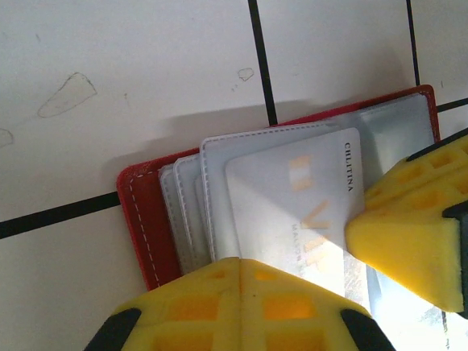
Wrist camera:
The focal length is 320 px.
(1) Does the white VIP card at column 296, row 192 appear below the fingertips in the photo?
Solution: No.
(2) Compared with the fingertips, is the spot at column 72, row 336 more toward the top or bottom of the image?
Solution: The spot at column 72, row 336 is nearer the bottom of the image than the fingertips.
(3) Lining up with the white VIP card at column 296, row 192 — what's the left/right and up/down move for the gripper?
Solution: Aligning the claw with the white VIP card at column 296, row 192 in the gripper frame takes 1.9 cm to the right and 1.7 cm up.
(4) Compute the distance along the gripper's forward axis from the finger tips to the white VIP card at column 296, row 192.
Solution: Moving straight along its axis, the tool tip reaches the level of the white VIP card at column 296, row 192 after 1.9 cm.
